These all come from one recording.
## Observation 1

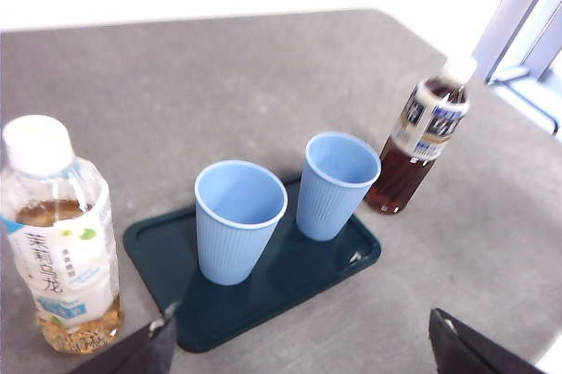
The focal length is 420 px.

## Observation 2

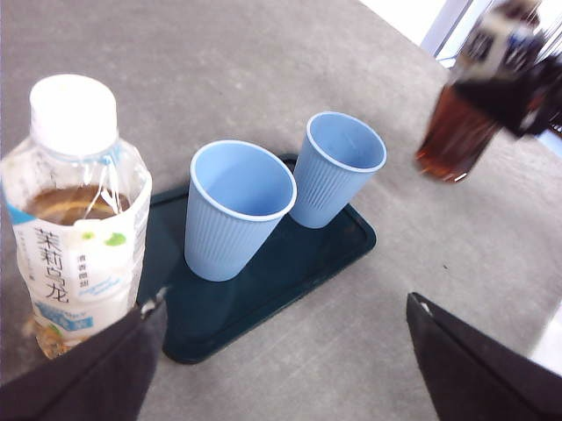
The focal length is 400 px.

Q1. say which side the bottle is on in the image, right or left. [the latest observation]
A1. left

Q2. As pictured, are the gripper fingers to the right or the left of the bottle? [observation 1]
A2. right

